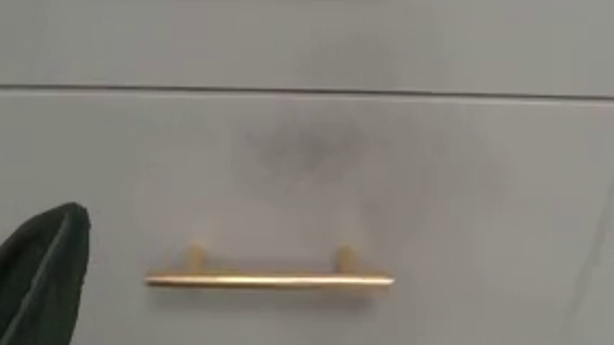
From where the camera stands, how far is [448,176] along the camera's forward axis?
1.378ft

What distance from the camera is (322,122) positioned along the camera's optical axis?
0.396 metres

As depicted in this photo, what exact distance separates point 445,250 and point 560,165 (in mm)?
91

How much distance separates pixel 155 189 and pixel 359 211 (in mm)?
125

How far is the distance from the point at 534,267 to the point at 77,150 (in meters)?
0.299

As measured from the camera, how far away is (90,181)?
0.424 metres

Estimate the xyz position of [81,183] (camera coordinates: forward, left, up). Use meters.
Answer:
(0.426, 0.135, -0.007)

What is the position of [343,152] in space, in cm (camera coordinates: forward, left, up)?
(40.9, -2.1, 1.0)

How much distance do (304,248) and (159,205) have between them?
0.096 metres

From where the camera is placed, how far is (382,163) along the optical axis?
1.356 ft

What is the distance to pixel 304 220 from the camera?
0.442m

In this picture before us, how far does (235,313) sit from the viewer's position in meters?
0.498

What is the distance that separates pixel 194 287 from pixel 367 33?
7.55 inches

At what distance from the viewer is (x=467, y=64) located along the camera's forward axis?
374 mm

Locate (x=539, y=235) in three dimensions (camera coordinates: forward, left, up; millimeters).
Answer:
(448, -148, -41)

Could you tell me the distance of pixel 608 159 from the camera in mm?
410

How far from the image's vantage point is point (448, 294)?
0.484 m

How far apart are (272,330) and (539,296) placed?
7.51 inches
